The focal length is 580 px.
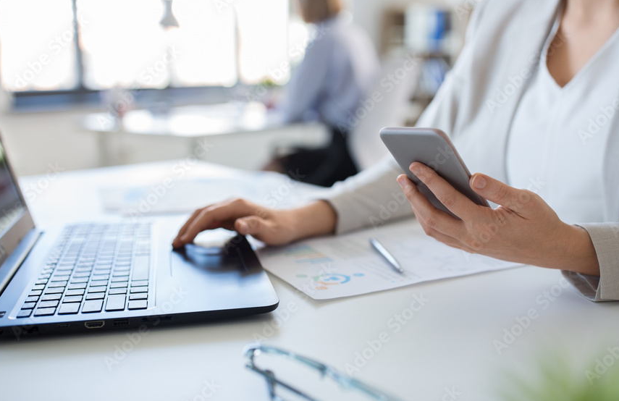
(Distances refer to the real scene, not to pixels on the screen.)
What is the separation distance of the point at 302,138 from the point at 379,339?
335 cm

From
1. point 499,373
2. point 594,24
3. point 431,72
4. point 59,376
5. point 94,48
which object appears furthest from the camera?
point 431,72

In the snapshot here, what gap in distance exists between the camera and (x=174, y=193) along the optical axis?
130 centimetres

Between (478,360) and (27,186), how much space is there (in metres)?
1.19

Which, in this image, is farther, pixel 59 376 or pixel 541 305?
pixel 541 305

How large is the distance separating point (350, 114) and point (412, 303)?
259cm

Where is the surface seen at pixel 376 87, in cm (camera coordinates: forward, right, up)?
(307, 35, 60)

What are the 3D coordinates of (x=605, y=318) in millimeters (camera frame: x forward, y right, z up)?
(638, 332, -132)

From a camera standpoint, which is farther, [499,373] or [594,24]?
[594,24]

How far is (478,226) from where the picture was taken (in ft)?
2.15

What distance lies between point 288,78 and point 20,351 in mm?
4767

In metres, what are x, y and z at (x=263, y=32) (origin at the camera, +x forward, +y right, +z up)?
(4.95, -0.39, 1.42)

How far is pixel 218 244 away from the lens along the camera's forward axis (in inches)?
34.8

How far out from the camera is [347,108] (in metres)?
3.22

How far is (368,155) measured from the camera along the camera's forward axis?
3.05m

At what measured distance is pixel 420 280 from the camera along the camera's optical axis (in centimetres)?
75

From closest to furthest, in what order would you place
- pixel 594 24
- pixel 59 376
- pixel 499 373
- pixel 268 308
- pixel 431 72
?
1. pixel 499 373
2. pixel 59 376
3. pixel 268 308
4. pixel 594 24
5. pixel 431 72

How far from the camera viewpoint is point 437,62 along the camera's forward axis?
526 cm

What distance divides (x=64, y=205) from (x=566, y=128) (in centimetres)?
98

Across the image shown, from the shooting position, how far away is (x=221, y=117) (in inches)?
138

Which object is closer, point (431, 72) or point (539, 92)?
point (539, 92)

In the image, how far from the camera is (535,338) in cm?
58

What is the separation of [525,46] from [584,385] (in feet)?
3.18
